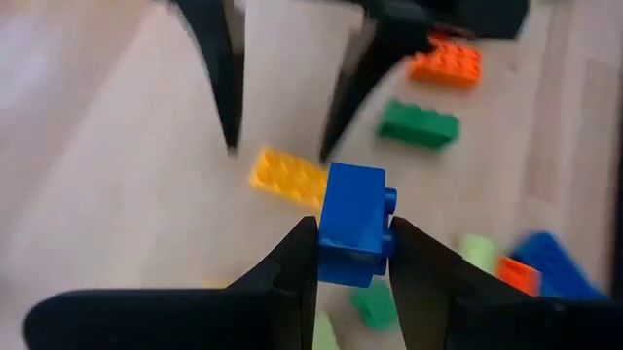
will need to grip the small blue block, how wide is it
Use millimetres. Approx. 21 millimetres
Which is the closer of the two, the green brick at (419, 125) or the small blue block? The small blue block
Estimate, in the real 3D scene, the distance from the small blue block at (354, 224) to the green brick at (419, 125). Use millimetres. Approx. 184 millimetres
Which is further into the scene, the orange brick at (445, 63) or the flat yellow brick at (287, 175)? The orange brick
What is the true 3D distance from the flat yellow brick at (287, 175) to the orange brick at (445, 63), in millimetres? Approx. 181 millimetres
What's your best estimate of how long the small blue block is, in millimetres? Approx. 41 millimetres
